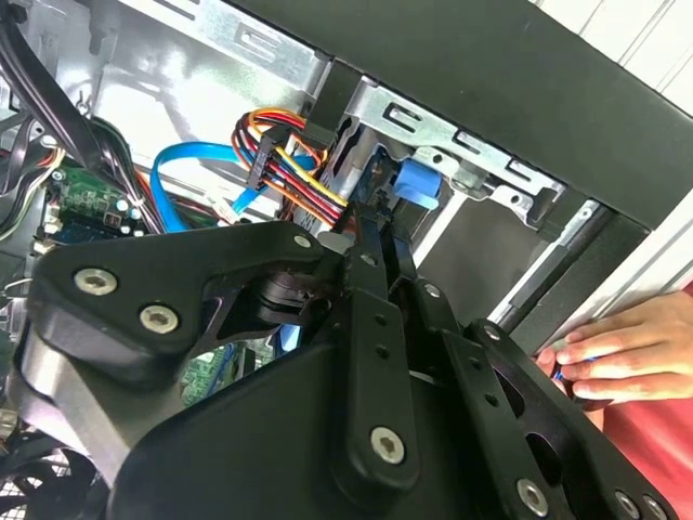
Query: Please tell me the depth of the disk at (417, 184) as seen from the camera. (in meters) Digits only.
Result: 0.155
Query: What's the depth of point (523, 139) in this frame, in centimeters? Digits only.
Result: 13.4
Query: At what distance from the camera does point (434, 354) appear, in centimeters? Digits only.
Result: 10.2
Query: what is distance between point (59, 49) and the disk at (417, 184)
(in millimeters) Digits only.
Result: 188
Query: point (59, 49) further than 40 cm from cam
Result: Nope
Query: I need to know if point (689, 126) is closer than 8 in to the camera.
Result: Yep
